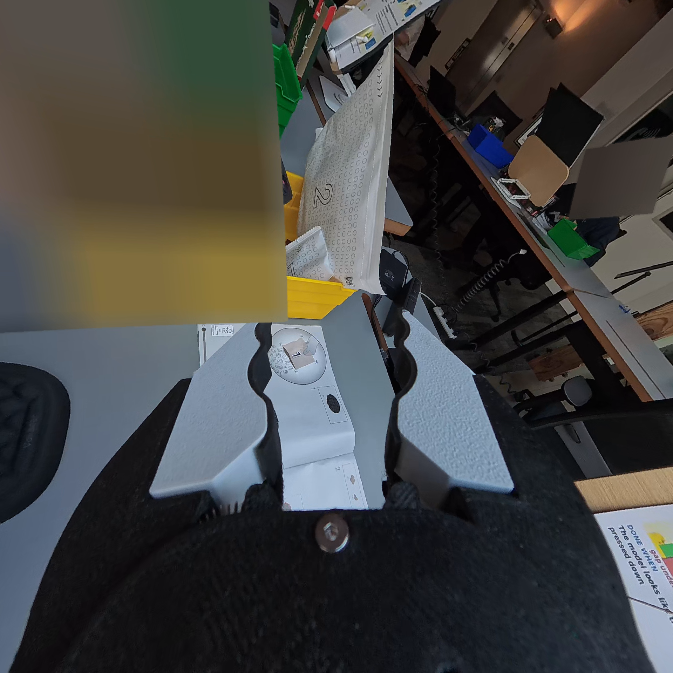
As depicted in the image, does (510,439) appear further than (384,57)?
No

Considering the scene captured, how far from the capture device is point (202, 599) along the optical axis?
0.043 m

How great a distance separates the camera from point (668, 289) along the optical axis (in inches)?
119.59

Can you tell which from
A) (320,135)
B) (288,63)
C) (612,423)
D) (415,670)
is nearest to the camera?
(415,670)

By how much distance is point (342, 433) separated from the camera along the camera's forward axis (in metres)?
0.360

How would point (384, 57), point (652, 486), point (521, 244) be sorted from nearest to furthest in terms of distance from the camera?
point (652, 486) < point (384, 57) < point (521, 244)

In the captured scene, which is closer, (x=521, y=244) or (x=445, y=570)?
(x=445, y=570)

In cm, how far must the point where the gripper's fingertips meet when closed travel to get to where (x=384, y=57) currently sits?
31.8

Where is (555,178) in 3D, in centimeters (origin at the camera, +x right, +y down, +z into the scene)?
(115.6, -83.4, 149.2)

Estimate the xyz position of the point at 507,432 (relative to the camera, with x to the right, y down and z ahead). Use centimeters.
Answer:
(4.4, 2.5, 7.3)

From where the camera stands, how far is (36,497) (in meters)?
0.214

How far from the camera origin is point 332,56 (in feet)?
2.255

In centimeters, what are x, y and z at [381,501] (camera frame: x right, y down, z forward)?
(5.6, 20.5, 35.2)

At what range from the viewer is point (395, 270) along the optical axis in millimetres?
589

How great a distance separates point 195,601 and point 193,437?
0.036 m

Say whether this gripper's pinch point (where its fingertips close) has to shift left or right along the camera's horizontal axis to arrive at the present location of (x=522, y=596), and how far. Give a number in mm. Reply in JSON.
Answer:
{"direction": "right", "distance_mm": 30}

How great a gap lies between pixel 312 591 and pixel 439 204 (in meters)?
2.657

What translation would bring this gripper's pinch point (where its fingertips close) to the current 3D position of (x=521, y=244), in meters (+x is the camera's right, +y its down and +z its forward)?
(0.982, -0.474, 1.347)

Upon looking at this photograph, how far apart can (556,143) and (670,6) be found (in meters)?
5.570

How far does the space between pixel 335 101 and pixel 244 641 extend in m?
1.073

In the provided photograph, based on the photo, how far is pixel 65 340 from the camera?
27.4 centimetres

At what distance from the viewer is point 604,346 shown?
1.182 meters

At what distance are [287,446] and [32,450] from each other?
8.19 inches

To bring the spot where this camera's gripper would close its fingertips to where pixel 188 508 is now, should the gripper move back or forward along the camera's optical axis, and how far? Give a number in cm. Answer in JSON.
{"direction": "back", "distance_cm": 9.6}

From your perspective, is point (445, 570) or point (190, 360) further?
point (190, 360)

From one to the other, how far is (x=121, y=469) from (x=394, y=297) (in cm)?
54.1

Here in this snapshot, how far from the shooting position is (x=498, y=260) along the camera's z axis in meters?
1.664
